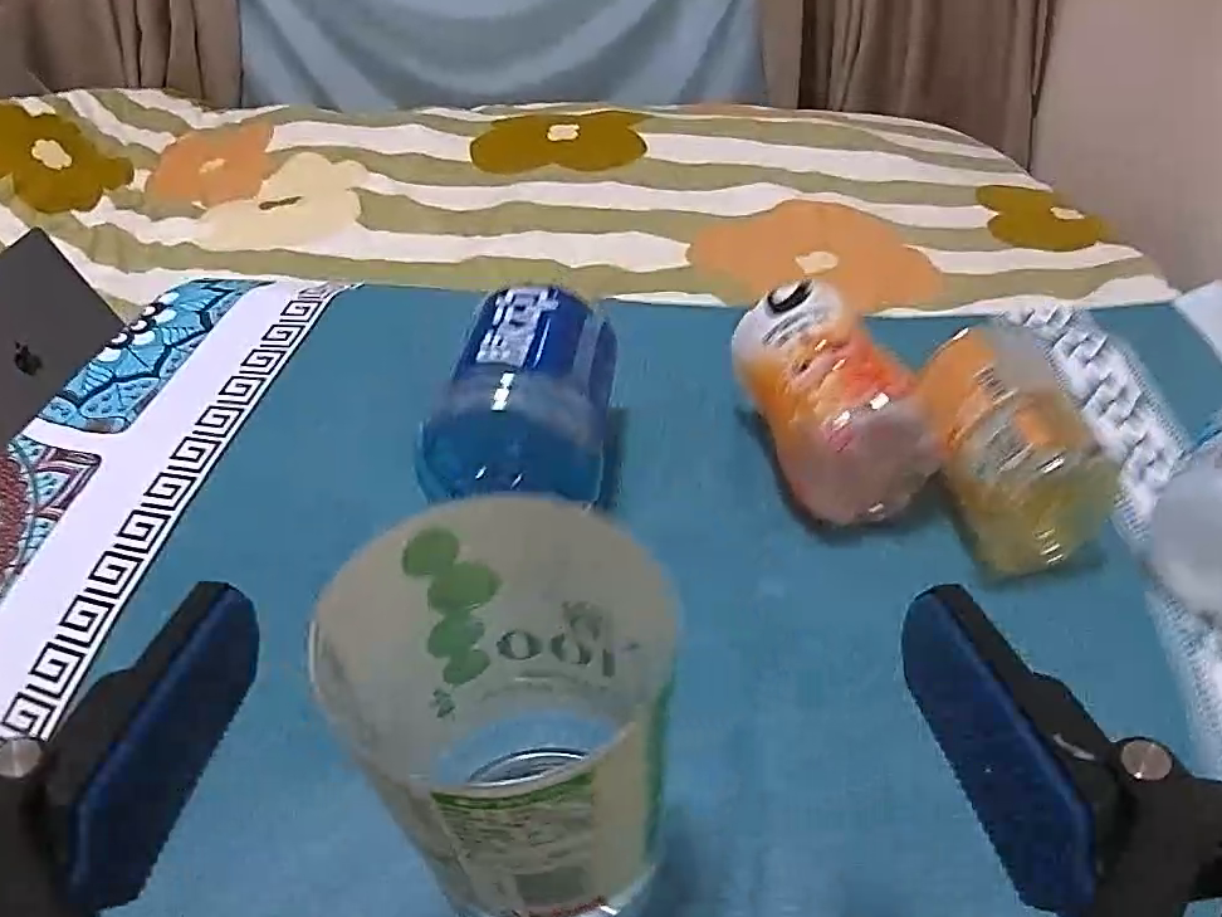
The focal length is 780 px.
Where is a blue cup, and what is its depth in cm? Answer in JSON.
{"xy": [522, 396], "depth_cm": 25.0}
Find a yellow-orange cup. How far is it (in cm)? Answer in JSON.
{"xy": [1025, 447], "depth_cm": 22.6}
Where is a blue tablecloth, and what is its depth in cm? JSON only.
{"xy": [761, 900], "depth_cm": 16.3}
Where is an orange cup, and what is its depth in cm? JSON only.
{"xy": [830, 409], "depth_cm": 24.9}
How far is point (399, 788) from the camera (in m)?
0.112
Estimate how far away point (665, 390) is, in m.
0.348
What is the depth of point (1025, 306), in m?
0.706
